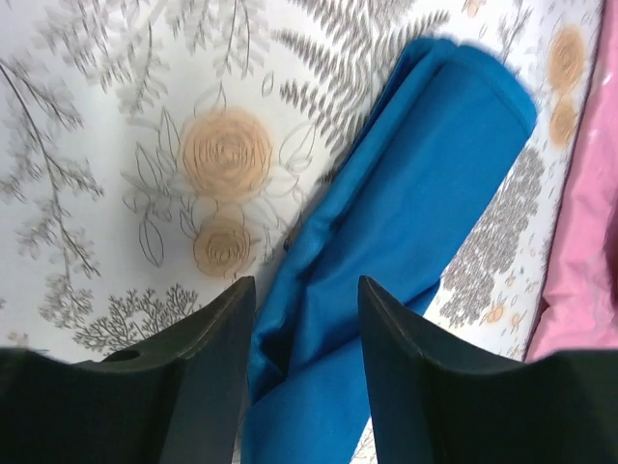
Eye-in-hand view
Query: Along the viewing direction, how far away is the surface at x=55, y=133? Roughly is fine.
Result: 5 inches
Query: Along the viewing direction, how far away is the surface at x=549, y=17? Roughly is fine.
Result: 9 inches
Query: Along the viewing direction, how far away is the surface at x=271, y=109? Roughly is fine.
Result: 7 inches
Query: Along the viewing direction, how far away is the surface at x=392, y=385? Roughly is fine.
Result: 3 inches
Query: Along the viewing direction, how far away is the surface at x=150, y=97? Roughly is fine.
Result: 6 inches
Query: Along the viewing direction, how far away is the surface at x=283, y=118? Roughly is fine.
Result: 7 inches
